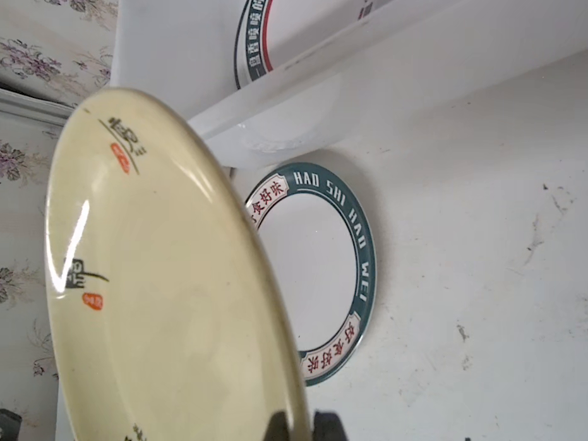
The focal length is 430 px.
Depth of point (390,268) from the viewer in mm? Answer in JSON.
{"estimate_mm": 329}
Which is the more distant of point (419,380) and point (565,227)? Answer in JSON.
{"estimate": "point (419,380)"}
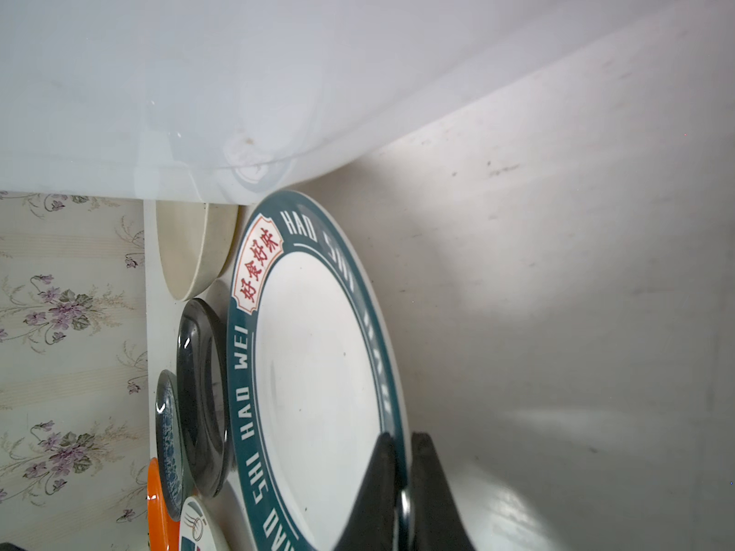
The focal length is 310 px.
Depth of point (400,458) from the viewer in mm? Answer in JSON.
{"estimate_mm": 79}
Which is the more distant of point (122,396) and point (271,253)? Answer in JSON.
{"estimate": "point (122,396)"}
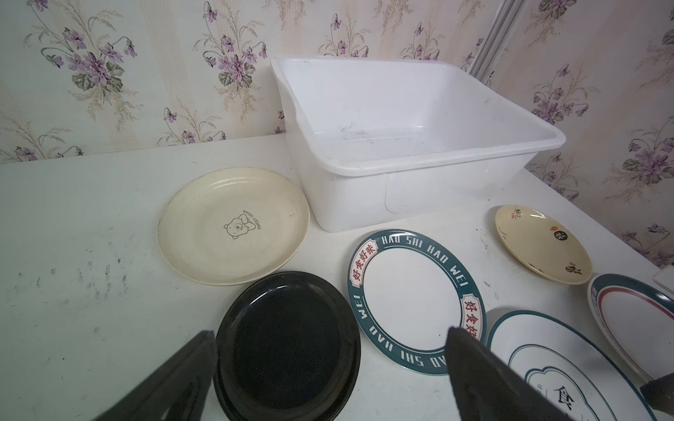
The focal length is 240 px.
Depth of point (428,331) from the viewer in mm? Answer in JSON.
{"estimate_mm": 291}
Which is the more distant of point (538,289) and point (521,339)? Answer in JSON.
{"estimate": "point (538,289)"}
